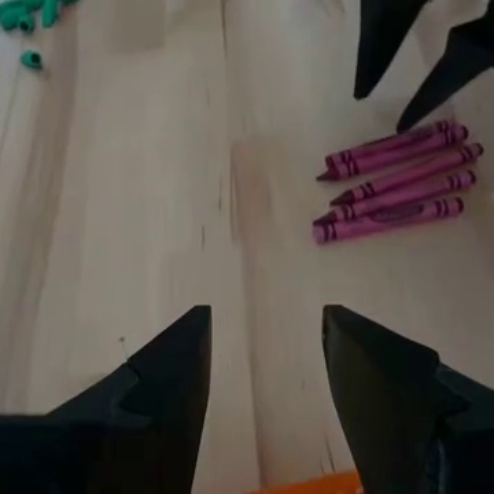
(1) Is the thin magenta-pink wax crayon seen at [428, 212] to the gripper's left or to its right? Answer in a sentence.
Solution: Relative to the gripper, the thin magenta-pink wax crayon seen at [428, 212] is on the right.
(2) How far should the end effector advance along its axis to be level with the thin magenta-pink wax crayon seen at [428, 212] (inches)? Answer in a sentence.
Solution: The axial distance from the jaws to the thin magenta-pink wax crayon seen at [428, 212] is 5.3 in.
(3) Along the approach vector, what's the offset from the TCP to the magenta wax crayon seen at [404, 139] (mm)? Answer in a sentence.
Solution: The along-axis distance from the fingertips to the magenta wax crayon seen at [404, 139] works out to 171 mm.
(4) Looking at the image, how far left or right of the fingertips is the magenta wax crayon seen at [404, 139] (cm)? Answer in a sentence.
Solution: The lateral move that lines the hand up with the magenta wax crayon seen at [404, 139] is 8.9 cm to the right.
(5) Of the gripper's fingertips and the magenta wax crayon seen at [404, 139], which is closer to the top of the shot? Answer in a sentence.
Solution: The magenta wax crayon seen at [404, 139] is closer to the top edge than the gripper's fingertips.
